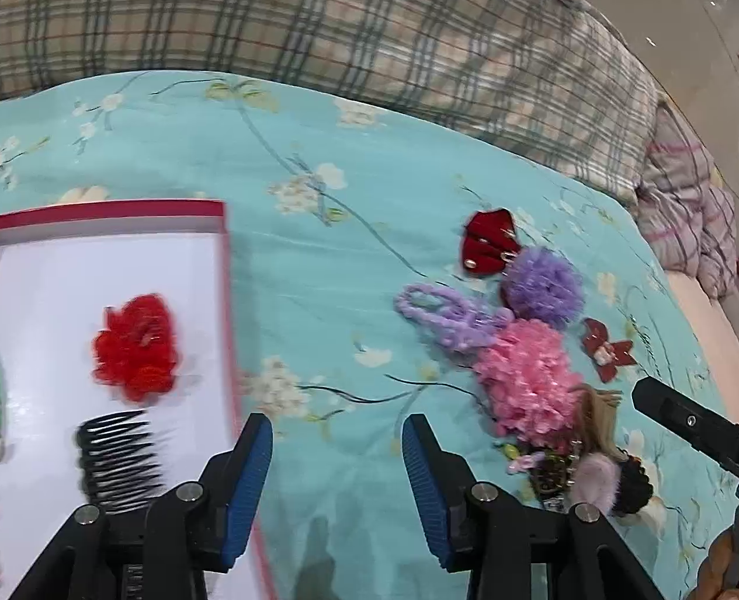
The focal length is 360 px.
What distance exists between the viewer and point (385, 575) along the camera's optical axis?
0.538 ft

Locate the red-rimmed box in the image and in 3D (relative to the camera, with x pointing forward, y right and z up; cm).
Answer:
(105, 208), at (20.8, -19.1, 7.3)

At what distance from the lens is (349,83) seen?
38.3 centimetres

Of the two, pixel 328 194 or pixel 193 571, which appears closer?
pixel 193 571

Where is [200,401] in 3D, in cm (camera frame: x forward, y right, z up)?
(18.6, -9.7, -5.8)

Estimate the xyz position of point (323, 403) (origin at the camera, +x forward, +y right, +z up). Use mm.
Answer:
(221, -28, -65)

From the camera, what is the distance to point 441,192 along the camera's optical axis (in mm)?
368

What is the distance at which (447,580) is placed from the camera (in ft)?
0.54

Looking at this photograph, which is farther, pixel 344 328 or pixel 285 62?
pixel 285 62

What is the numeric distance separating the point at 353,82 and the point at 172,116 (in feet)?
0.71

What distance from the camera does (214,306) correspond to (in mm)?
225

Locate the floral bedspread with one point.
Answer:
(353, 181)

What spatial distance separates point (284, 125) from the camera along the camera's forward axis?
327mm

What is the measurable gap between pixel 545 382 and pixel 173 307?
0.26m

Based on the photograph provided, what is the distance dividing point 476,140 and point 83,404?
533mm

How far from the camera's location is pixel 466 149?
437mm

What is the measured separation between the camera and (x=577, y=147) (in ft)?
1.81

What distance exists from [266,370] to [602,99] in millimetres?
724

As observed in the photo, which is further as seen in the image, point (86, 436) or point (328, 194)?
point (328, 194)
